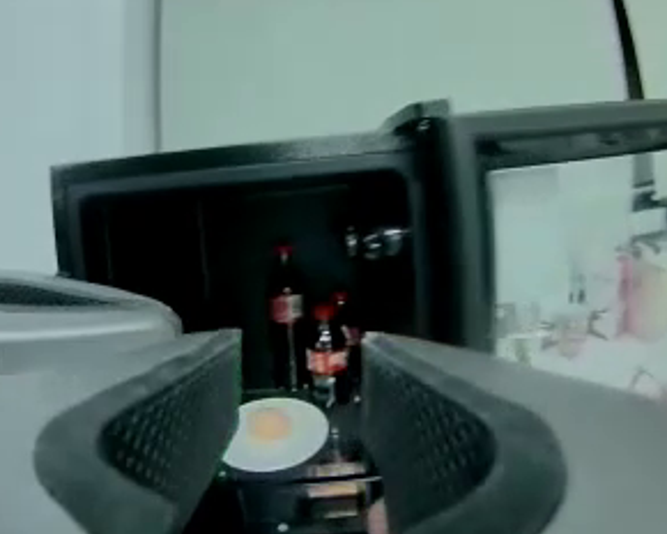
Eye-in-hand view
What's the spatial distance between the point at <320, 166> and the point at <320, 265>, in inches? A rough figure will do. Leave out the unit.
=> 14
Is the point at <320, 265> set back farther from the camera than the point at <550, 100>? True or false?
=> false
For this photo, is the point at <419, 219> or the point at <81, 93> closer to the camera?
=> point at <419, 219>
